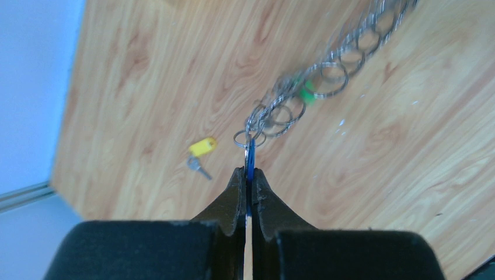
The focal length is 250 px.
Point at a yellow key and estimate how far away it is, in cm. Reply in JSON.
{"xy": [205, 146], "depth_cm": 39.4}
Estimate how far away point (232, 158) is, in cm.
38.7
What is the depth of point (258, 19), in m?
0.327
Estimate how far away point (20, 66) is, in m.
0.458
